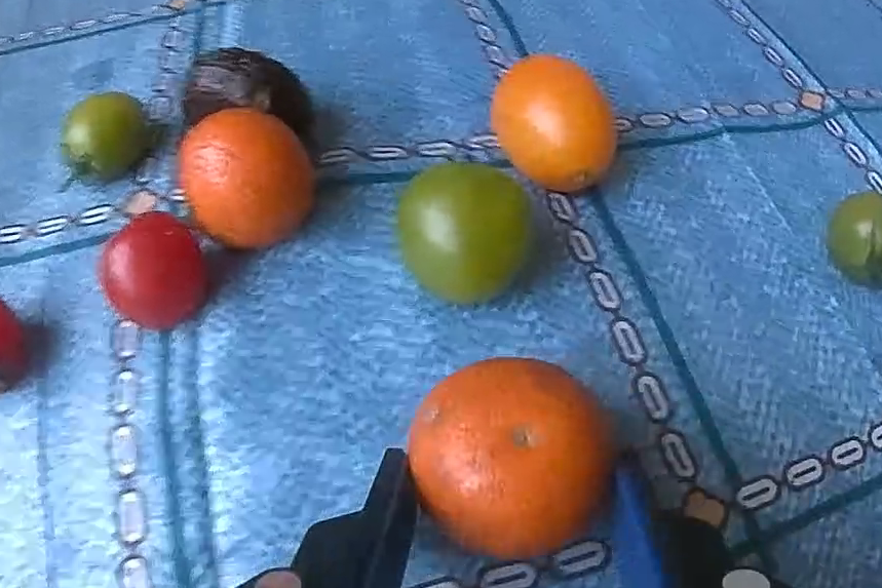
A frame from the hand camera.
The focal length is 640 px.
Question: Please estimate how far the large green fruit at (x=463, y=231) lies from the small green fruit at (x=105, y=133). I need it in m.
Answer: about 0.118m

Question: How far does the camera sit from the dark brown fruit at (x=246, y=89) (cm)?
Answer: about 15.6cm

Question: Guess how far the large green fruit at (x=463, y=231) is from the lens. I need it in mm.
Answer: about 143mm

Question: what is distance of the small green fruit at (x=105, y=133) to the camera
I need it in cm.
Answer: about 15.8cm

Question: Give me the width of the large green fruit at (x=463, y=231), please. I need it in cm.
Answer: about 3.3cm

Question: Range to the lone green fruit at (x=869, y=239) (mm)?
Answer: about 168mm

